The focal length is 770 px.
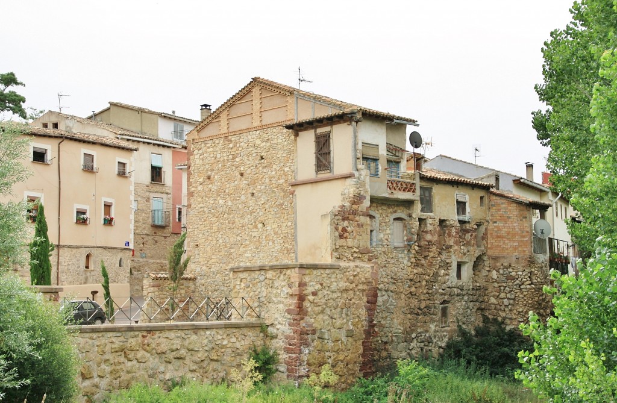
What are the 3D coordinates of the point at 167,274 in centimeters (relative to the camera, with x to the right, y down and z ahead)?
(-546, 285, 2988)

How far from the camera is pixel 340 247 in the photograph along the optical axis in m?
25.5

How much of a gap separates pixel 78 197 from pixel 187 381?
2295cm

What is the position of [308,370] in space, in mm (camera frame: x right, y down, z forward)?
(-7, 4146, 18906)

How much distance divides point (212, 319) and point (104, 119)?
25.0m

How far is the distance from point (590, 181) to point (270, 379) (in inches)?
367

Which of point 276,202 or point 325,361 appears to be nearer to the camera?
point 325,361

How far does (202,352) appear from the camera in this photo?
1755cm

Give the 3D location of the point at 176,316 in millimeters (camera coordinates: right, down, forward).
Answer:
(-4770, 4170, 27875)

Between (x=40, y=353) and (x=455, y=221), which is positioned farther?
(x=455, y=221)

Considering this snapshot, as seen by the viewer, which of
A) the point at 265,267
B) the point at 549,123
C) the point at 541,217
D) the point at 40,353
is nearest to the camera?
the point at 40,353

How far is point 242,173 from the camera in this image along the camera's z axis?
1177 inches

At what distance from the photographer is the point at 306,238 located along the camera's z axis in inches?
1064

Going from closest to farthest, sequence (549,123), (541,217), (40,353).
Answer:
(40,353)
(549,123)
(541,217)

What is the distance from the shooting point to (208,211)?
3094 cm

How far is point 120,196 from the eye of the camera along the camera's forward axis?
40.5 metres

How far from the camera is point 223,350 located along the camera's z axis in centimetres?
1797

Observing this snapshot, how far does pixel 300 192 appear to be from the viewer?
1094 inches

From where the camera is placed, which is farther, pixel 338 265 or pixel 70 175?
pixel 70 175

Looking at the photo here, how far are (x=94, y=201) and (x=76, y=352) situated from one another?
82.3ft

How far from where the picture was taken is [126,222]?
133 feet

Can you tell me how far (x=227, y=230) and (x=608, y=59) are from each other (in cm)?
1953

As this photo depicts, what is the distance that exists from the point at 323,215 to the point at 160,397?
1214 centimetres
